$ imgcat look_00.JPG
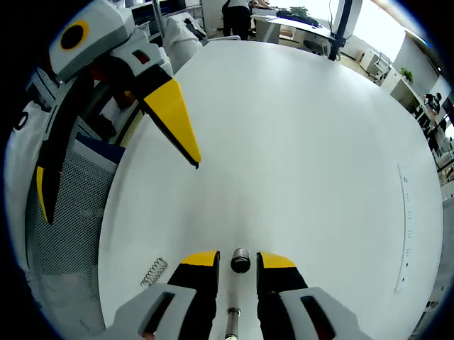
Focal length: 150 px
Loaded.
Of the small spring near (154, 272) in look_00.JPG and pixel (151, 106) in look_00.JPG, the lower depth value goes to pixel (151, 106) in look_00.JPG.
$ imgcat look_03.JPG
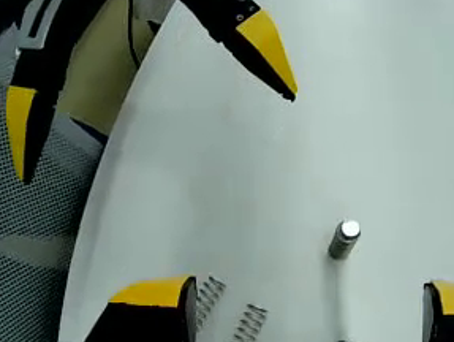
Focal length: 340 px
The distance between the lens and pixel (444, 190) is 0.251 m.
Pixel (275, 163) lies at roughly 0.289 m from the camera.
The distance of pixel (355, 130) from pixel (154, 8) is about 0.828 m.
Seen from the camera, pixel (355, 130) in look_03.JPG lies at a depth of 0.293 m.
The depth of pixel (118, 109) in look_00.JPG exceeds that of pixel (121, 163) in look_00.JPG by 0.880 m.
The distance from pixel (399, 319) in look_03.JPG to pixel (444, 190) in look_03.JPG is 0.121 m.
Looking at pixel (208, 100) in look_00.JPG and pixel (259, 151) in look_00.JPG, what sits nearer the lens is pixel (259, 151) in look_00.JPG.
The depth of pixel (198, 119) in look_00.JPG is 0.220 m.
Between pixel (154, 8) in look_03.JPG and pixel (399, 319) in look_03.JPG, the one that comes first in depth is pixel (399, 319) in look_03.JPG.
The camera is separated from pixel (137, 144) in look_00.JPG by 0.209 m.
